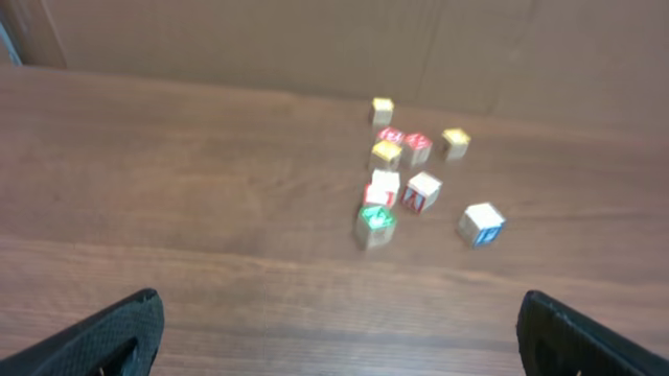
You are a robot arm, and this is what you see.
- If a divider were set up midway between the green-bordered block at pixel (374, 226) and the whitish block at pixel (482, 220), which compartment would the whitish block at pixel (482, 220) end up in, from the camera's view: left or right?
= right
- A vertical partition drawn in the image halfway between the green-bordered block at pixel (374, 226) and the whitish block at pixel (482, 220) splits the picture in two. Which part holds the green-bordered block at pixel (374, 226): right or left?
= left
